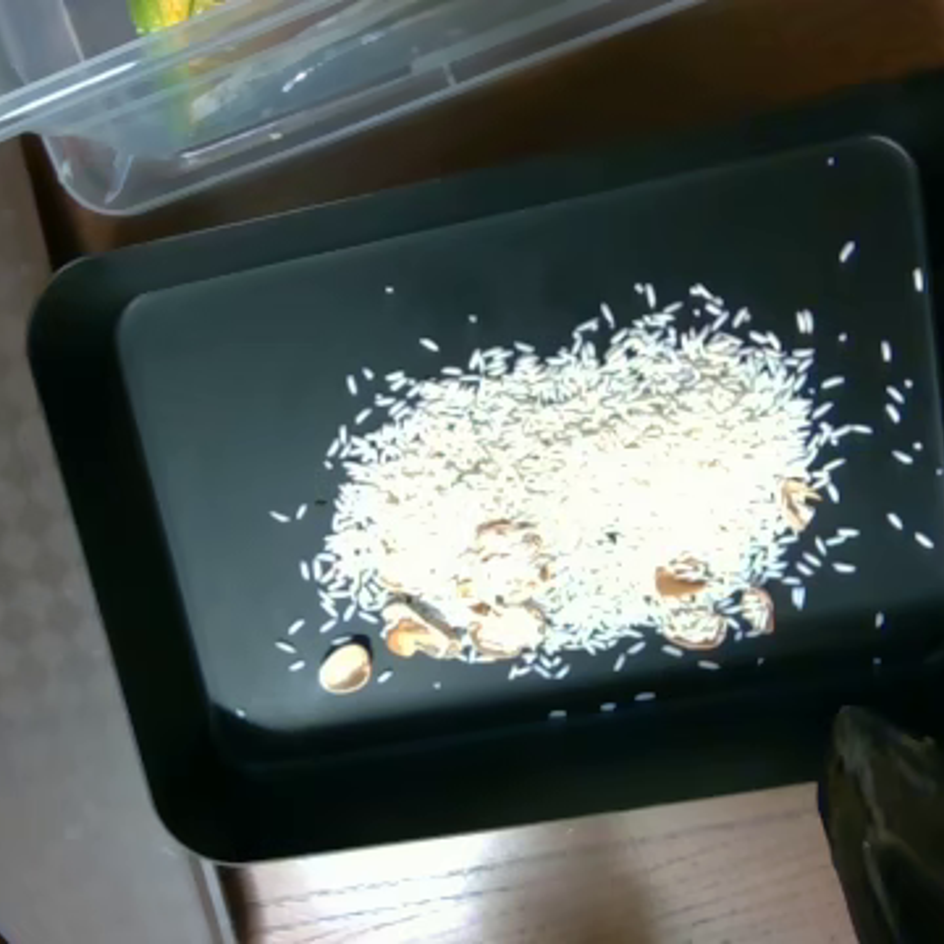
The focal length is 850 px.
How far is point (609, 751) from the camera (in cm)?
27.7
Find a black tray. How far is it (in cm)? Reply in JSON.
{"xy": [208, 329], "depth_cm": 26.8}
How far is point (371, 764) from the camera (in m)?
0.290
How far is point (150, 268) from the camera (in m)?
0.254
